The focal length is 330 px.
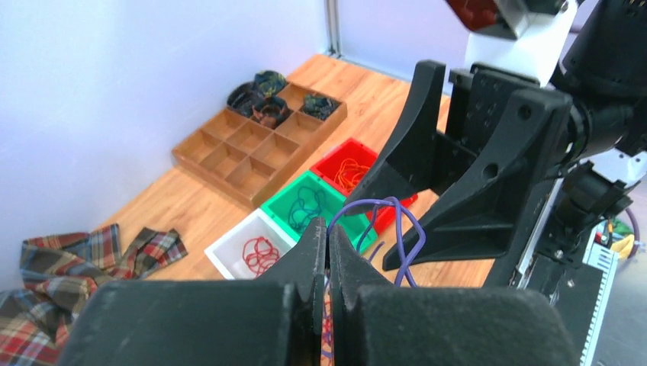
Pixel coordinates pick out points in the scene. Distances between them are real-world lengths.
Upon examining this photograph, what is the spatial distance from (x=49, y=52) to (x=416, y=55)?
2.698 ft

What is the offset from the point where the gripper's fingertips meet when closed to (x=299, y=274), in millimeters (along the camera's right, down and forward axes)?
(-7, 4, -64)

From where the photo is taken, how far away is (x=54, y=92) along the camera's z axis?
0.54 m

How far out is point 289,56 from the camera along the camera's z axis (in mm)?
956

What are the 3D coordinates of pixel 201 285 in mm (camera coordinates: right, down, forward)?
(-14, 10, 35)

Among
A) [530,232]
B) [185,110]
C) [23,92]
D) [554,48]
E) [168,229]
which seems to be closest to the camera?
[554,48]

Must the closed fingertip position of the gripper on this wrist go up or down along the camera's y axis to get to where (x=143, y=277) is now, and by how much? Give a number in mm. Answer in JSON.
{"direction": "down", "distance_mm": 152}

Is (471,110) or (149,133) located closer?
(471,110)

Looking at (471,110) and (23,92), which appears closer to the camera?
(471,110)

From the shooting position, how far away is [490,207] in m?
0.20

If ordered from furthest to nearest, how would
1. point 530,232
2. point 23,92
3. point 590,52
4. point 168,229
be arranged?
point 168,229 > point 530,232 > point 23,92 > point 590,52

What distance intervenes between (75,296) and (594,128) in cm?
73.0

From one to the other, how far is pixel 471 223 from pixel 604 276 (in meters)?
0.53

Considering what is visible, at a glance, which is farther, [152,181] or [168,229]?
[152,181]

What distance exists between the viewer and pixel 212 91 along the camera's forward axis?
79.6 centimetres

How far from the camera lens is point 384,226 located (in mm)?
604

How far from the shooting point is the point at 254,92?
2.752ft

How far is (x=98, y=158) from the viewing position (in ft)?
2.11

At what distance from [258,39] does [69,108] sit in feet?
1.48

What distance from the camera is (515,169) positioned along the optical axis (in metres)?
0.17

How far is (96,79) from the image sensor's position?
22.93 inches

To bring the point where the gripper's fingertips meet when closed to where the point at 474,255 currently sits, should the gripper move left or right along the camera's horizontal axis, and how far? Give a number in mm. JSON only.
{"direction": "right", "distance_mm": 90}

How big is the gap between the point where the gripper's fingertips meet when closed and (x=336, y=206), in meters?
0.47

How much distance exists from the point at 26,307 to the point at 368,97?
0.83m

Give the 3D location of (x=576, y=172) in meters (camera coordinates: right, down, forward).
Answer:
(0.389, -0.022, 0.512)

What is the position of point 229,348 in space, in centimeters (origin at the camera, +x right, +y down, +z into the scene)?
(-0.9, 1.5, 3.1)

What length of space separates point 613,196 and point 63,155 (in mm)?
912
